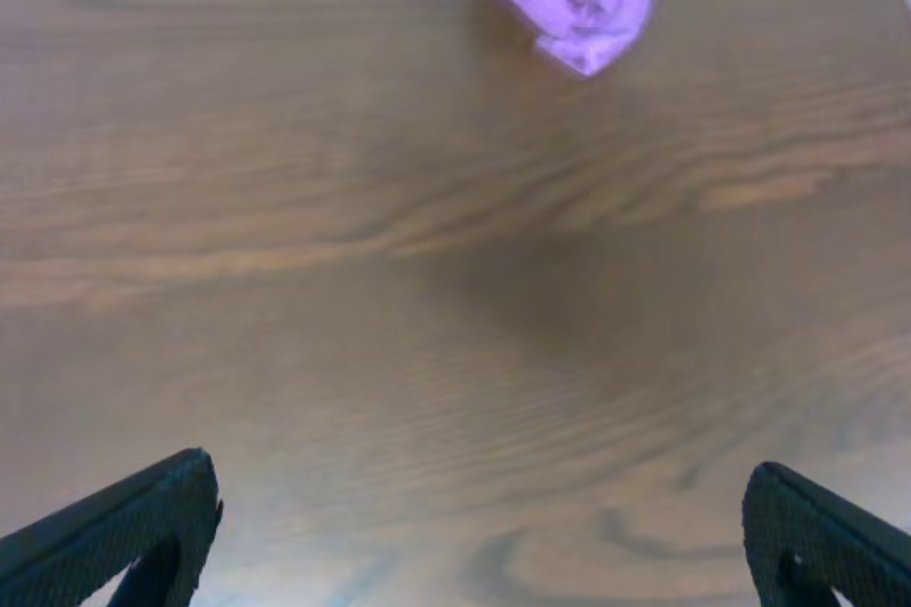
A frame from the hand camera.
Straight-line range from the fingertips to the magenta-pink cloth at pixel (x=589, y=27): 0.398 m.
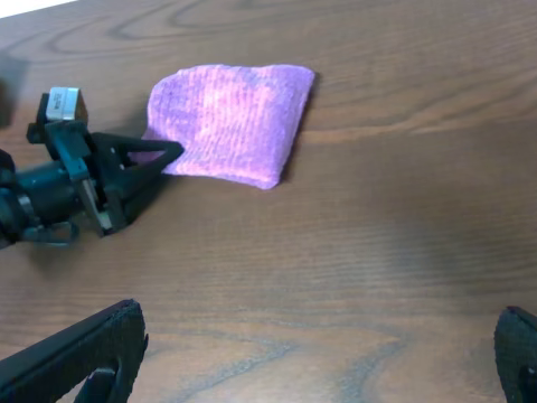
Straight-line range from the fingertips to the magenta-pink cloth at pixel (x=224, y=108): 0.308 m.
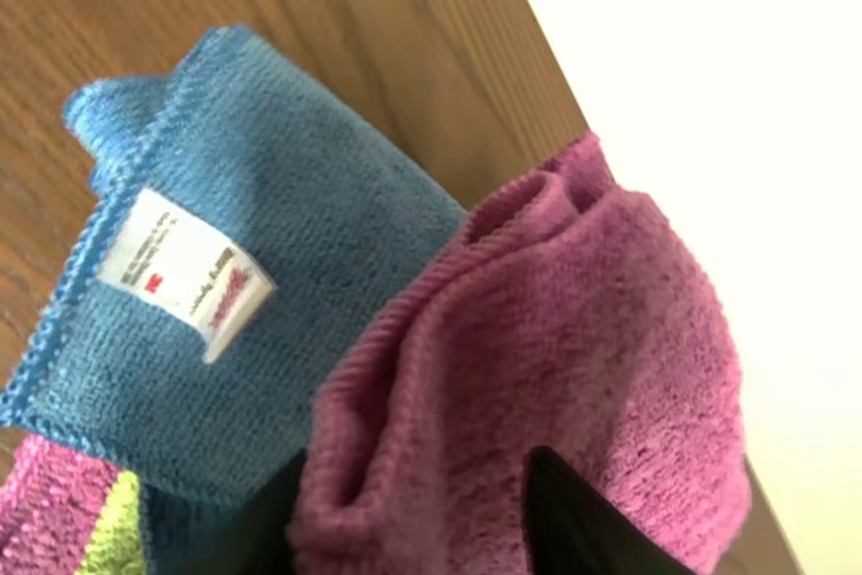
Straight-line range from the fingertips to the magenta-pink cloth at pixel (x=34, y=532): 0.094 m.
